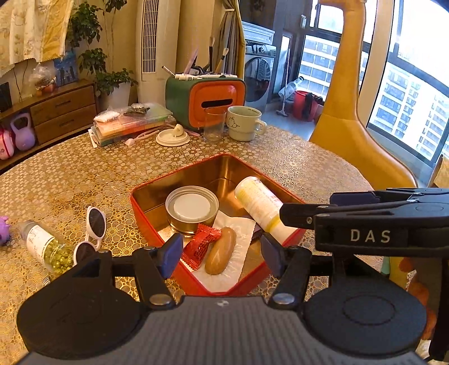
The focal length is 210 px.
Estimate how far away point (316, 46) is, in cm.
214.3
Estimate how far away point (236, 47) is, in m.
1.263
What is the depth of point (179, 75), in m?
0.481
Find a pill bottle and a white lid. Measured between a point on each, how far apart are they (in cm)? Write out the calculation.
Pill bottle: pixel (256, 198), depth ≈ 28.6 cm
White lid: pixel (190, 207), depth ≈ 29.8 cm
Gap across the image ≈ 9.2 cm
Depth gap = 29.8 - 28.6 = 1.2 cm
Distance = √(gap across the image² + depth gap²) = √(9.2² + 1.2²) = 9.3 cm
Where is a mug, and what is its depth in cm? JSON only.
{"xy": [242, 119], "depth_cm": 48.9}
